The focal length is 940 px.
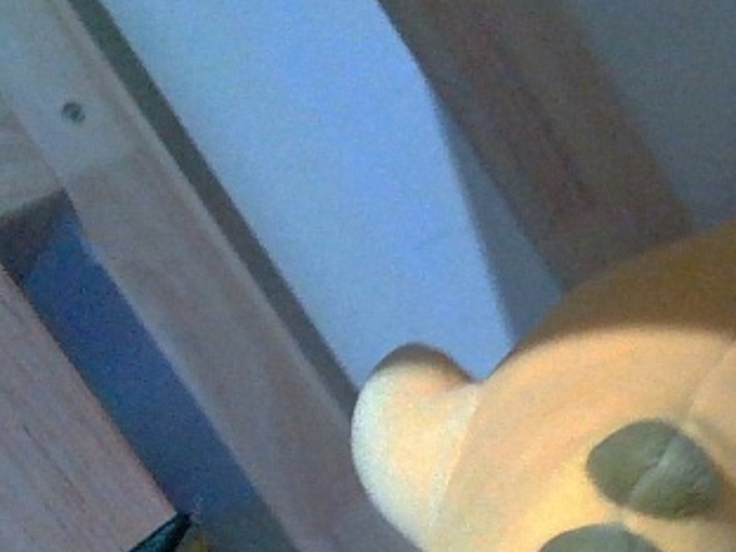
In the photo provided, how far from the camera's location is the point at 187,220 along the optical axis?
61.5cm

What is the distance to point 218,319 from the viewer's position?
1.979 ft

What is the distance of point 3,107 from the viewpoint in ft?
1.93

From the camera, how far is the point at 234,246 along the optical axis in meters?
0.62

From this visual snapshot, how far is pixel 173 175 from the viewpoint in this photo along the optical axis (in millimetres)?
620

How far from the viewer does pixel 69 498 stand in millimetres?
237

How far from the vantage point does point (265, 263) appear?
61.1 centimetres

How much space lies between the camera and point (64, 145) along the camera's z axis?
0.59 m

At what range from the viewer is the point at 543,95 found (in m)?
0.41
